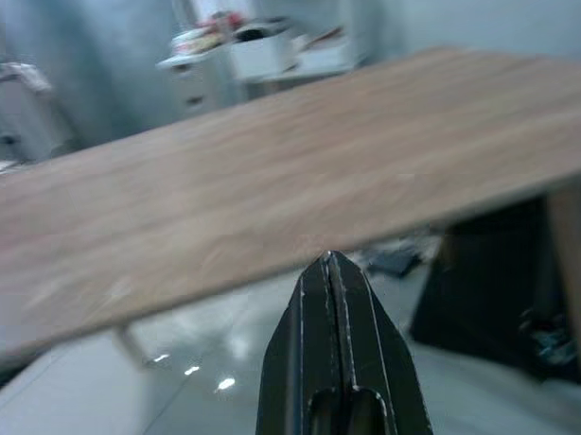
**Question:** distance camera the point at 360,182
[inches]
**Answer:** About 15.8 in.

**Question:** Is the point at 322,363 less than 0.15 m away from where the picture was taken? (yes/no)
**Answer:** Yes.

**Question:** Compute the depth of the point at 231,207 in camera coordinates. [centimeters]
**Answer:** About 43.1 cm.

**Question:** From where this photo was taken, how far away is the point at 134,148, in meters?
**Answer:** About 0.832 m.

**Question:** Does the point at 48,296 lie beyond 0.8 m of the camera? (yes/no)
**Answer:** No.

